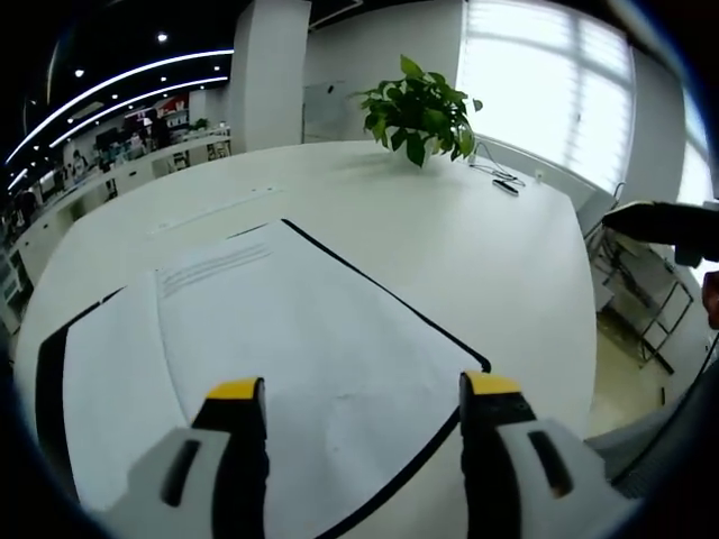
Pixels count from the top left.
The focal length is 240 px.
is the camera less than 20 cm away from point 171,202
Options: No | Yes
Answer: No
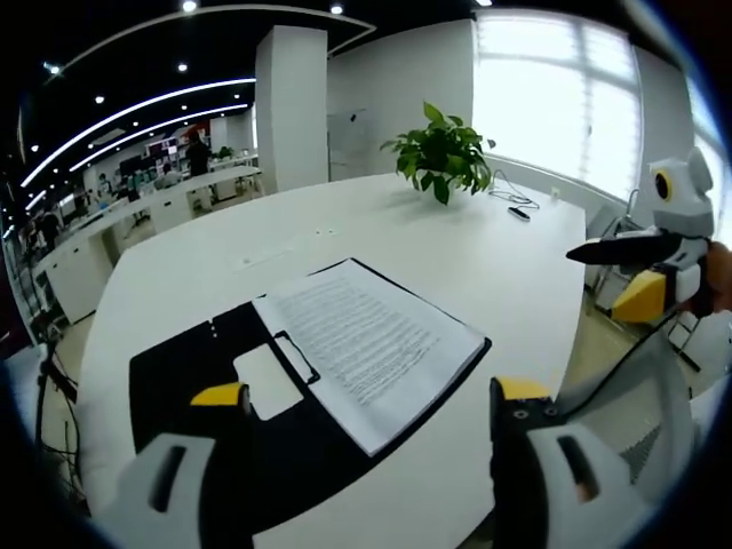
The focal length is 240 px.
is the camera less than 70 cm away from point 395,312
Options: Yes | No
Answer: Yes
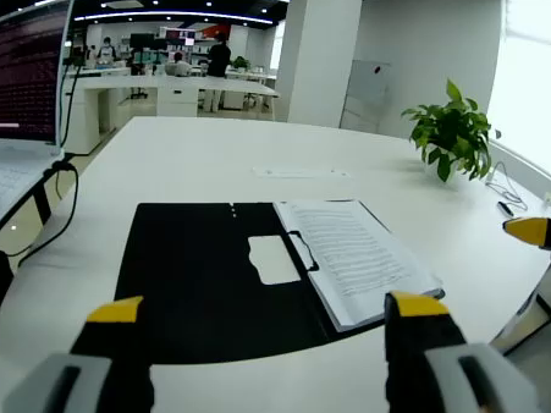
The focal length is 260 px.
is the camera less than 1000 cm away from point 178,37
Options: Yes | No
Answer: Yes
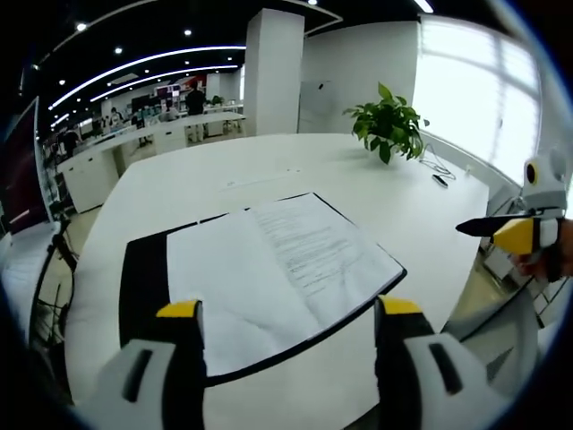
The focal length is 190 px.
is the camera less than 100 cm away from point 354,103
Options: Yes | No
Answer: No
